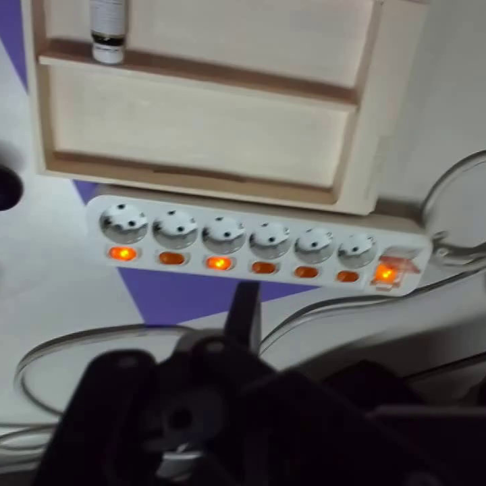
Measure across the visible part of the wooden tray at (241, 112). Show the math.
Real size ~ 28.8 cm
Edge pixels: (31, 106), (399, 106)
Size in the image = 399 - 31 = 368 px
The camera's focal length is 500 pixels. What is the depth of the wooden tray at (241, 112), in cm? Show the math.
Distance from the camera = focal length * real size / size in the image = 500 * 28.8 / 368 = 39.1 cm
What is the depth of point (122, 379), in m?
0.101
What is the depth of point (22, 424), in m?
0.575
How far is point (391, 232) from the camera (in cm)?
46.4
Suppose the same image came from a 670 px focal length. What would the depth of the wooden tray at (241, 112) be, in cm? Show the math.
Distance from the camera = focal length * real size / size in the image = 670 * 28.8 / 368 = 52.4 cm
